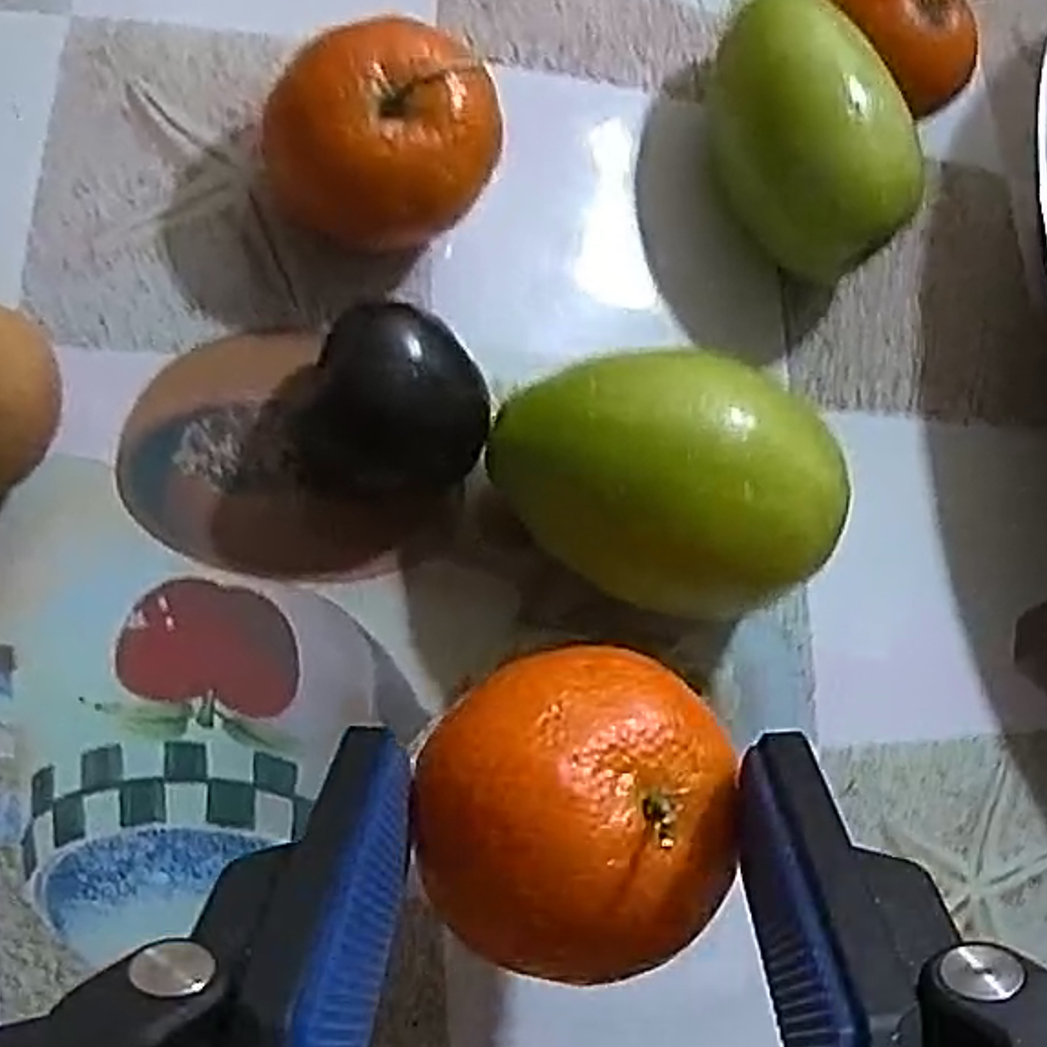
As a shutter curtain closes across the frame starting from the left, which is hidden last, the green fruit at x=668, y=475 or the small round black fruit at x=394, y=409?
The green fruit.
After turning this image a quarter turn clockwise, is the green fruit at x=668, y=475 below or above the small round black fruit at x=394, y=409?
Below.
